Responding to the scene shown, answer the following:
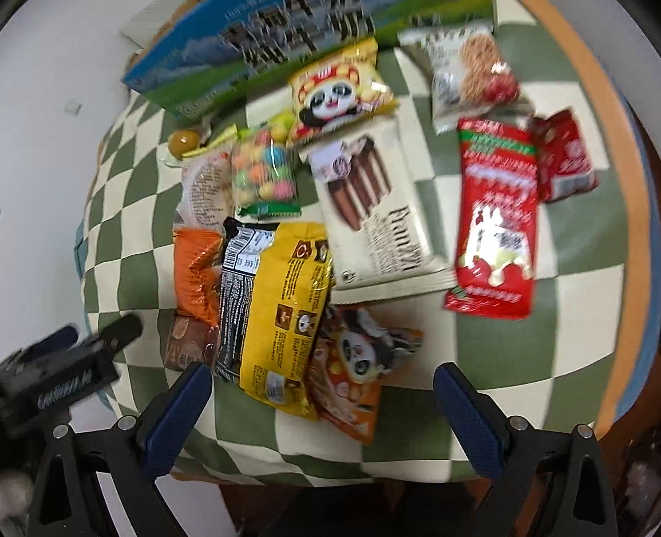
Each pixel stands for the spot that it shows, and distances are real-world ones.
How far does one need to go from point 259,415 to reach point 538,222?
288 mm

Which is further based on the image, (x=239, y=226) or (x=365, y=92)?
(x=239, y=226)

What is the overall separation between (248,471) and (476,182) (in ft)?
1.184

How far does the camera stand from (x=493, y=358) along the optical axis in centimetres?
16.2

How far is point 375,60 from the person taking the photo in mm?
203

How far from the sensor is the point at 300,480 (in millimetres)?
225

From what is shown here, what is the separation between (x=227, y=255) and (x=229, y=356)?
9.4 cm

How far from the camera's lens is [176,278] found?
25.2 cm

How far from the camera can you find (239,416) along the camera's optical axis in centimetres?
23.1

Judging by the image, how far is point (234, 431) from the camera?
233 mm

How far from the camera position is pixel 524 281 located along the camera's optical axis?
15.8 cm

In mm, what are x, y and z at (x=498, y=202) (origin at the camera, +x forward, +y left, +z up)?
(166, -120, 49)

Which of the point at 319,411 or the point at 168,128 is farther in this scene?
the point at 168,128

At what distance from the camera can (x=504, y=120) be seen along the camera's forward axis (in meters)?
0.168

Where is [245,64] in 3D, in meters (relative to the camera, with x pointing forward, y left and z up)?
(0.197, 0.077, 0.195)

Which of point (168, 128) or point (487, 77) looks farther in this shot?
point (168, 128)

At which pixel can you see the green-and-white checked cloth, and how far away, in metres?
[523, 340], 0.155 metres

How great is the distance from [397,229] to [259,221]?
0.132m
